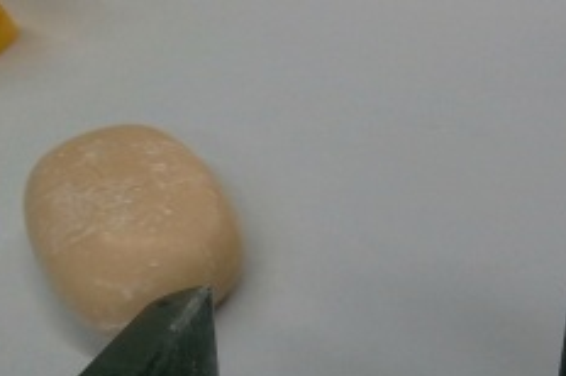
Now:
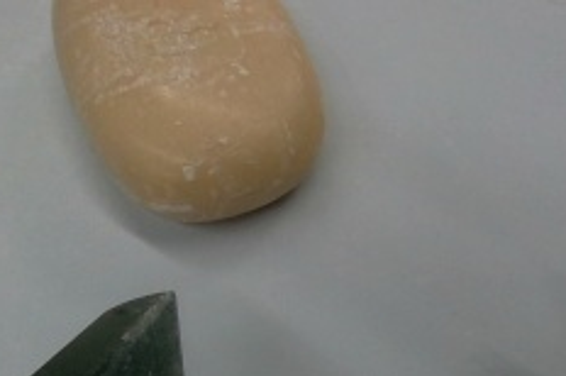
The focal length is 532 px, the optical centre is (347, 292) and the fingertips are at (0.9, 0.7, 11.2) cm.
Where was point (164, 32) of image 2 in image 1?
[106, 195]
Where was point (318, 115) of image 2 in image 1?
[235, 236]
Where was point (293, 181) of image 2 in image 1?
[220, 290]
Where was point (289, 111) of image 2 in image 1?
[206, 234]
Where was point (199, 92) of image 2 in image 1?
[133, 232]
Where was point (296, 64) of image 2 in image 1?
[212, 201]
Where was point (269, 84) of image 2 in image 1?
[190, 217]
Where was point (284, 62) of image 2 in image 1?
[202, 200]
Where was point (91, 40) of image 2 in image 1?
[50, 210]
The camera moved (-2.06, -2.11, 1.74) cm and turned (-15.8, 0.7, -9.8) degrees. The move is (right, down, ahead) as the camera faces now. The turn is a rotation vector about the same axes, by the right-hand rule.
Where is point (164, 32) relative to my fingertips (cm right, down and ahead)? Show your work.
Match in image 1: (106, 195)
Lens distortion: small
Without the rotation = (106, 195) rotated by (15.8, -0.7, 9.8) degrees = (107, -17)
Disparity in x = 107 - 164 = -57 px
Pixels from centre = 107 - 347 = -240 px
Depth = (focal length · move right - pixels from centre · move ahead) / disparity = (532 · (-2.06) - (-240) · 1.74) / (-57) = (-1095.92 - (-417.6)) / (-57) = -678.32 / (-57) = 11.9 cm
Right of the camera = (x - centre x) · depth / focal length = (164 - 347) · 11.9 / 532 = -4.1 cm
Down from the camera = (y - centre y) · depth / focal length = (32 - 292) · 11.9 / 532 = -5.8 cm
From the fingertips = (right, down, depth) - fingertips = (-4.1, -5.8, 11.9) - (0.9, 0.7, 11.2) = (-5.0, -6.5, 0.7) cm
Between the fingers? no
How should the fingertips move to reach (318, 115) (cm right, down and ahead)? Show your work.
Match in image 1: (235, 236)
Lens distortion: small
Without the rotation = (235, 236) rotated by (15.8, -0.7, 9.8) degrees = (245, 58)
Disparity in x = 245 - 318 = -73 px
Pixels from centre = 245 - 347 = -102 px
Depth = (focal length · move right - pixels from centre · move ahead) / disparity = (532 · (-2.06) - (-102) · 1.74) / (-73) = (-1095.92 - (-177.48)) / (-73) = -918.44 / (-73) = 12.6 cm
Right of the camera = (x - centre x) · depth / focal length = (318 - 347) · 12.6 / 532 = -0.7 cm
Down from the camera = (y - centre y) · depth / focal length = (115 - 292) · 12.6 / 532 = -4.2 cm
From the fingertips = (right, down, depth) - fingertips = (-0.7, -4.2, 12.6) - (0.9, 0.7, 11.2) = (-1.6, -4.9, 1.4) cm
Between the fingers? no
